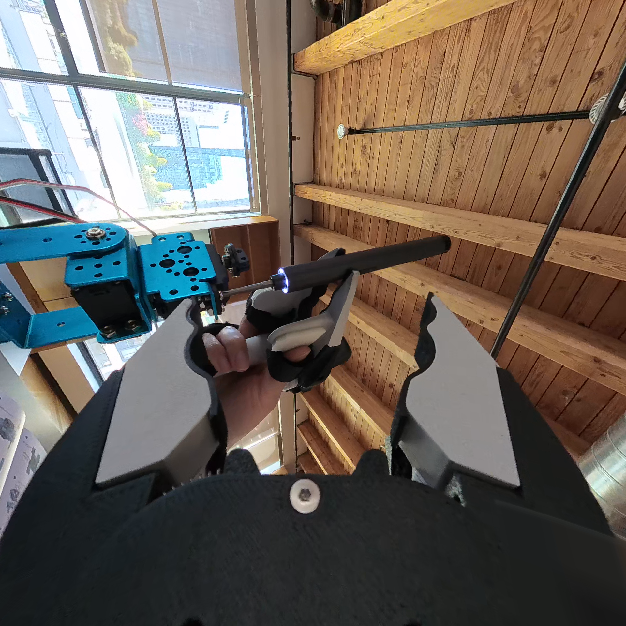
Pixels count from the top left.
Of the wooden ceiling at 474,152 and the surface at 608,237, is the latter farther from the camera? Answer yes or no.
no
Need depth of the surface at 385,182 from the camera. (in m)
roughly 2.52 meters
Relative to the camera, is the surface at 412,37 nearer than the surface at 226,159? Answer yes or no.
yes
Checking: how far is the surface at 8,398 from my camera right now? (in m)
roughly 0.48 meters
